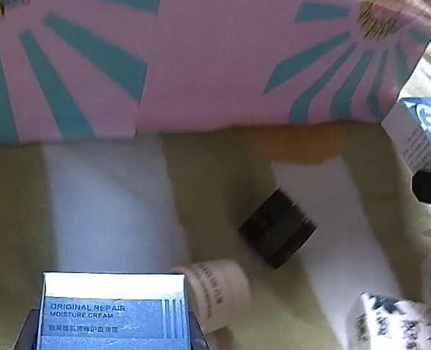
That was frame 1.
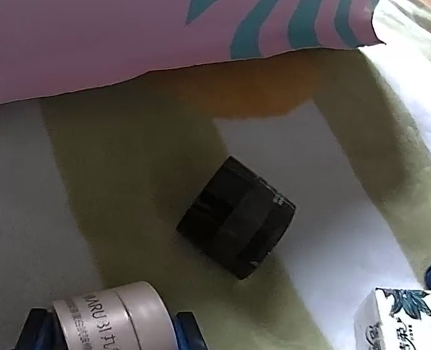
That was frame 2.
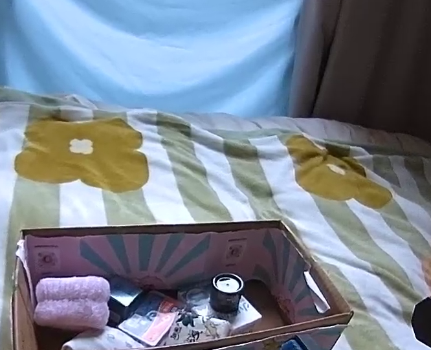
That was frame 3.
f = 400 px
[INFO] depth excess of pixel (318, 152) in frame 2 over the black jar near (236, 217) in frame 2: 59 millimetres
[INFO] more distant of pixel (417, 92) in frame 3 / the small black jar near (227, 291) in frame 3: pixel (417, 92) in frame 3
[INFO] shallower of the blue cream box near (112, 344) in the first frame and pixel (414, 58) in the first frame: the blue cream box near (112, 344) in the first frame
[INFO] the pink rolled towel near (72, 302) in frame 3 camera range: 358 millimetres
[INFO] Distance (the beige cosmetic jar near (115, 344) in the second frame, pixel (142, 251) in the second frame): 44 millimetres
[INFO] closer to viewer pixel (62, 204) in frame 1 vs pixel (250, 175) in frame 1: pixel (62, 204) in frame 1
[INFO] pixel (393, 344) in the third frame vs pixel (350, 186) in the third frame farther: pixel (350, 186) in the third frame
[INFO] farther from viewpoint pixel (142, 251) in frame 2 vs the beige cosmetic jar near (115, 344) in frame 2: pixel (142, 251) in frame 2
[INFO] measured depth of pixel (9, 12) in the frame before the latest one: 104 millimetres
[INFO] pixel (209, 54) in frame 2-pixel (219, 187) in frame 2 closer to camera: pixel (219, 187) in frame 2
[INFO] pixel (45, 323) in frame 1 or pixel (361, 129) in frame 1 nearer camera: pixel (45, 323) in frame 1
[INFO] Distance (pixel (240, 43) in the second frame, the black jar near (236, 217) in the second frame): 85 millimetres
